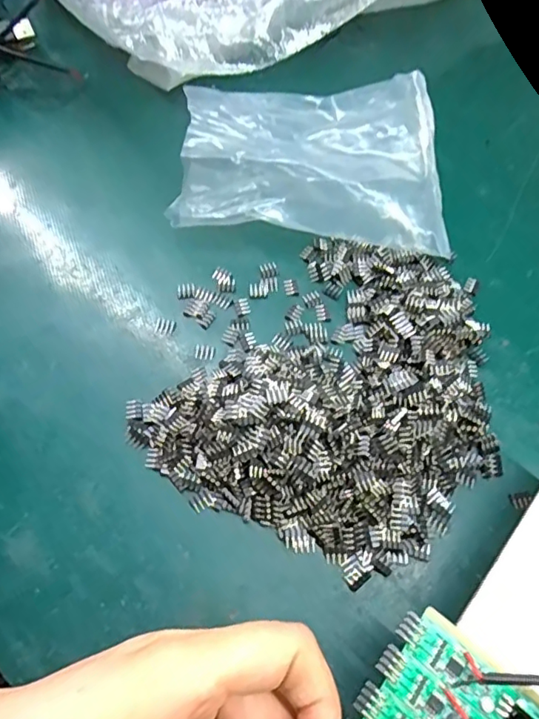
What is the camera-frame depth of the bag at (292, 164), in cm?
31.0
